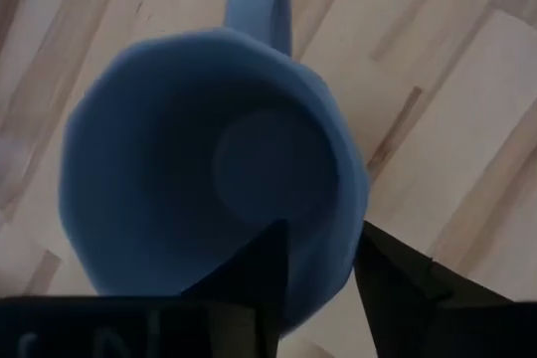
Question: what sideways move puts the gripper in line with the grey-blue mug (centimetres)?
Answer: 5.6 centimetres to the left

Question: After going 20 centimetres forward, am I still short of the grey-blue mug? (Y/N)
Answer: N

